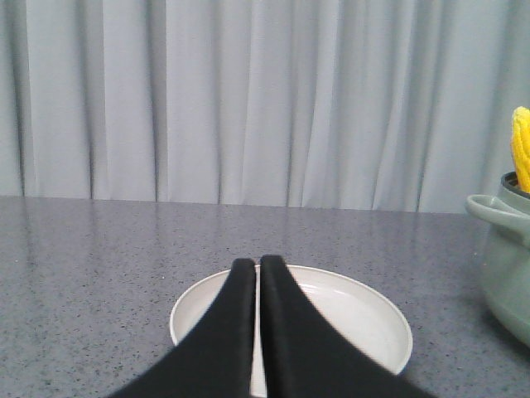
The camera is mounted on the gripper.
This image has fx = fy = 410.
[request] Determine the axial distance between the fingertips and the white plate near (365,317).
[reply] 19.8 centimeters forward.
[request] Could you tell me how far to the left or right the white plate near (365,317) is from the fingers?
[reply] Estimate: 10.2 centimeters to the right.
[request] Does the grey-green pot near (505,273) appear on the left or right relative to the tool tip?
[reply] Right.
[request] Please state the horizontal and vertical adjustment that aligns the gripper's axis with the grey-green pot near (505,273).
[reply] Move the gripper 21.2 centimeters to the right and 12.8 centimeters down.
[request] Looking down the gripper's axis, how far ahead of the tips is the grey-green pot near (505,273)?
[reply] I'd say 19.0 centimeters.
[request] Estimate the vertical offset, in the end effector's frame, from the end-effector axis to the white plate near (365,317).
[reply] The up/down move of the end effector in its own frame that lines it up with the white plate near (365,317) is 17.9 centimeters down.
